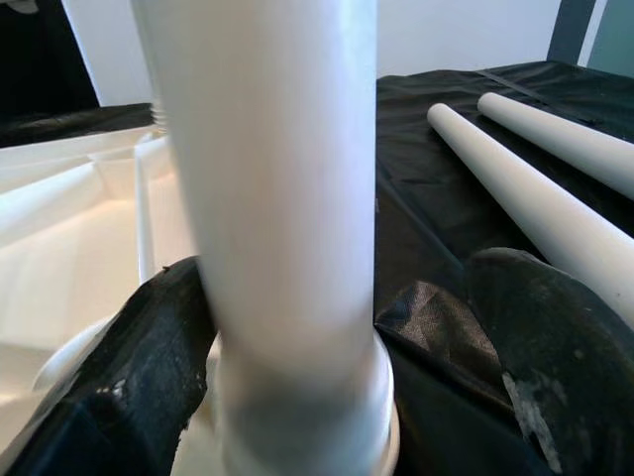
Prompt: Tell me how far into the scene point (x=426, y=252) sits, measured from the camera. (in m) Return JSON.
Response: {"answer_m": 0.208}

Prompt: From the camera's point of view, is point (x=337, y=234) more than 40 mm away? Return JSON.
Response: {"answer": true}

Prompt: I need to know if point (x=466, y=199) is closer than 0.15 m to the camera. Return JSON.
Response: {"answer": false}

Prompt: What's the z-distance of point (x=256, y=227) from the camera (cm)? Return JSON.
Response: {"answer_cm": 6.9}

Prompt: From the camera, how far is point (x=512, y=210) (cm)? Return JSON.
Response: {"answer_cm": 20.1}

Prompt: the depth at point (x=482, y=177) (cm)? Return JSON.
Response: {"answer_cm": 23.7}

